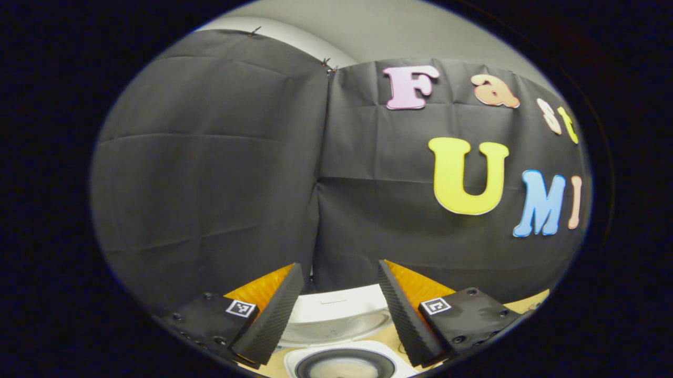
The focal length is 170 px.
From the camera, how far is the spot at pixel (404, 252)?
It's roughly 62.8 centimeters from the lens.

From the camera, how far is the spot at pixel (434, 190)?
It's roughly 58.0 centimeters from the lens.

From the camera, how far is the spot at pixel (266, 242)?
It's roughly 62.6 centimeters from the lens.

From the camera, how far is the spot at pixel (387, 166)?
It's roughly 67.5 centimeters from the lens.

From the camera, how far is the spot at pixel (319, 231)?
It's roughly 82.8 centimeters from the lens.

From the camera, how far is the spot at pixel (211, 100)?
It's roughly 38.5 centimeters from the lens.

